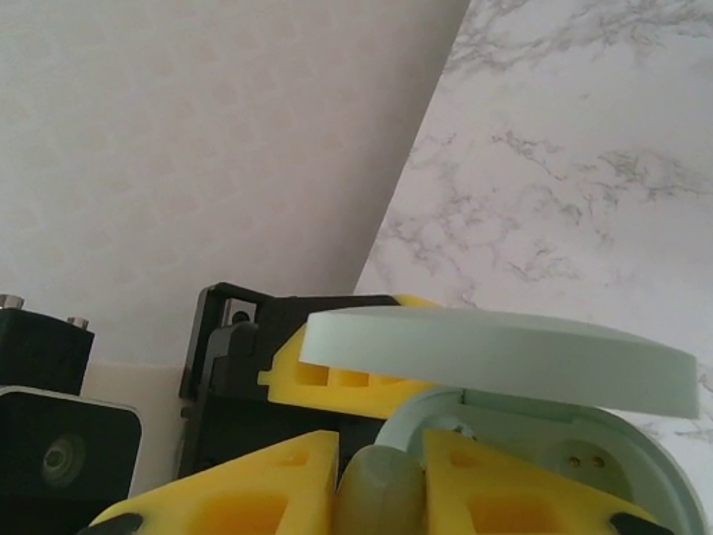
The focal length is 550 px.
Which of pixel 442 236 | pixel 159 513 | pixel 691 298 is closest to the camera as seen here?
pixel 159 513

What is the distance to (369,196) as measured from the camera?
2.485ft

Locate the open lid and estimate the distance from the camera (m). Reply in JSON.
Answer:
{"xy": [499, 355], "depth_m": 0.062}

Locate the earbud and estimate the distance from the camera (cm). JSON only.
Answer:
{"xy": [378, 516], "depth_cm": 7.9}

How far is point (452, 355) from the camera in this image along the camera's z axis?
6.5 cm

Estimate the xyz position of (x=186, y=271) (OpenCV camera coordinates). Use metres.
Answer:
(-0.203, 0.005, 0.665)

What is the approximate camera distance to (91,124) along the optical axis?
569 millimetres

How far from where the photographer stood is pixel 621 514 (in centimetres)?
6.3

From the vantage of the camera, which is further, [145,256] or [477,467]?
[145,256]

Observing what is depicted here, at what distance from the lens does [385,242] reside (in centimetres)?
68.6

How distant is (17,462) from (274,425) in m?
0.07

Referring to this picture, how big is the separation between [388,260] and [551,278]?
24.3cm

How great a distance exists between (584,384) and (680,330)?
0.36m

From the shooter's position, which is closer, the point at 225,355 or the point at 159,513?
the point at 159,513

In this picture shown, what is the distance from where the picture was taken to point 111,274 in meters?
0.62

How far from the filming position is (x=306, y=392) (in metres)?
0.13

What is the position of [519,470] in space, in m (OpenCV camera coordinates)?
(0.022, 0.028, 0.075)

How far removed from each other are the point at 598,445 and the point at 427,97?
2.385 feet

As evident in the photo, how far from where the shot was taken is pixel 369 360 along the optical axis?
72 mm
